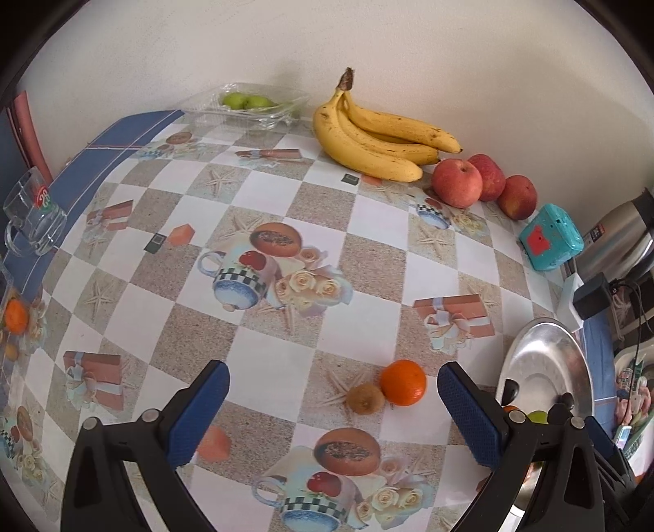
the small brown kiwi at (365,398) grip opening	3 cm
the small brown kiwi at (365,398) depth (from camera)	17 cm
